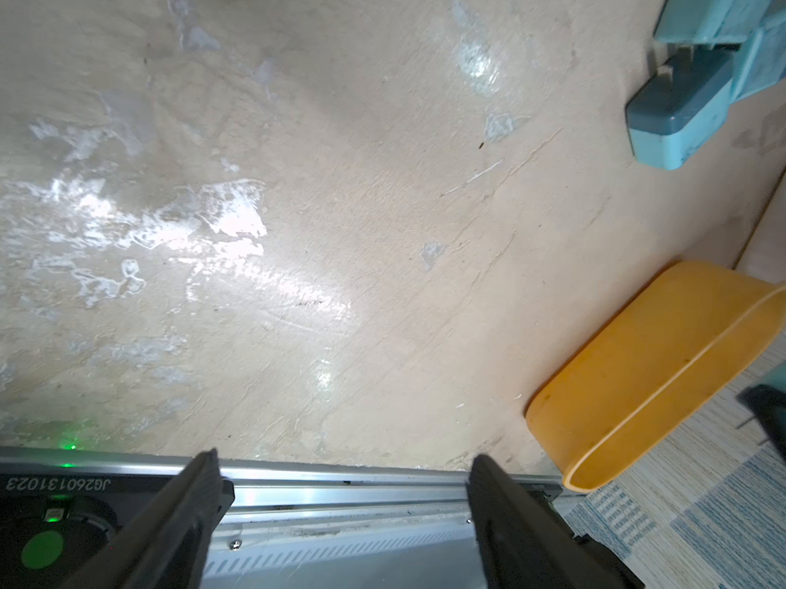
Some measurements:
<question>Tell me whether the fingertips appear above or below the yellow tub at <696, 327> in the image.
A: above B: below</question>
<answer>B</answer>
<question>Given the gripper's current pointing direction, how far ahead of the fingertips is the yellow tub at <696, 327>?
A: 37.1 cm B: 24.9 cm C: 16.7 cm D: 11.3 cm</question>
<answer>C</answer>
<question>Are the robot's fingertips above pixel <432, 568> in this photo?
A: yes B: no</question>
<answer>A</answer>
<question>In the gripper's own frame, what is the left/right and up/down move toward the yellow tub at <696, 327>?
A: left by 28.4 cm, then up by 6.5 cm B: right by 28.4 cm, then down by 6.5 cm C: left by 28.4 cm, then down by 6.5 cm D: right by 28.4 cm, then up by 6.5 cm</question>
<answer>B</answer>
